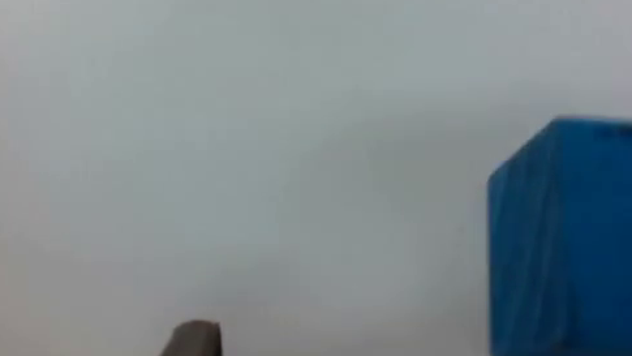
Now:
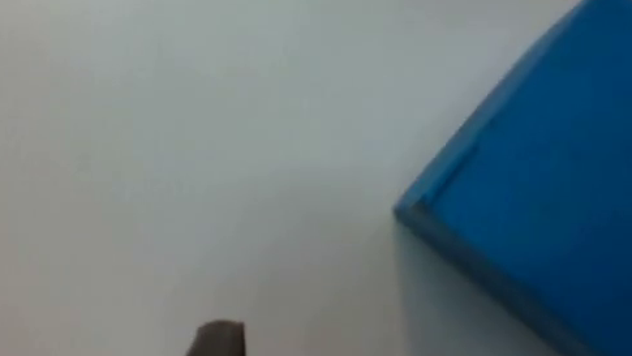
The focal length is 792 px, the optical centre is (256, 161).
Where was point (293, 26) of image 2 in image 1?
[280, 83]
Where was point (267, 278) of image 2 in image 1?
[263, 284]
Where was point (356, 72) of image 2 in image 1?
[331, 119]
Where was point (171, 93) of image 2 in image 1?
[180, 133]
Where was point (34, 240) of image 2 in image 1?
[60, 255]
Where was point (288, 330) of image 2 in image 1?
[282, 329]
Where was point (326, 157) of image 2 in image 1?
[309, 185]
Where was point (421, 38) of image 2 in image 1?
[381, 94]
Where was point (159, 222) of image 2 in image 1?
[170, 238]
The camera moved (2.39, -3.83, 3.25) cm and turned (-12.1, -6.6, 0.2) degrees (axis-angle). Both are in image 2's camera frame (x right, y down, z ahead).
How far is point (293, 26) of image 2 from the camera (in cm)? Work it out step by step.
Same point in image 1: (280, 83)
Lens distortion: small
Corrected for the turn = (280, 83) rotated by (12.1, 6.6, -0.2) degrees = (375, -94)
Shift in y = -94 - 26 = -120 px
Pixels from centre = -94 - 161 = -255 px
Depth = (focal length * move down - pixels from centre * move ahead) / shift = (792 * (-3.83) - (-255) * 3.25) / (-120) = (-3033.36 - (-828.75)) / (-120) = -2204.61 / (-120) = 18.4 cm
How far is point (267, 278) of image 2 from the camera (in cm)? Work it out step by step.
Same point in image 1: (263, 284)
Lens distortion: small
Corrected for the turn = (263, 284) rotated by (12.1, 6.6, -0.2) degrees = (355, 116)
Shift in y = 116 - 278 = -162 px
Pixels from centre = 116 - 161 = -45 px
Depth = (focal length * move down - pixels from centre * move ahead) / shift = (792 * (-3.83) - (-45) * 3.25) / (-162) = (-3033.36 - (-146.25)) / (-162) = -2887.11 / (-162) = 17.8 cm
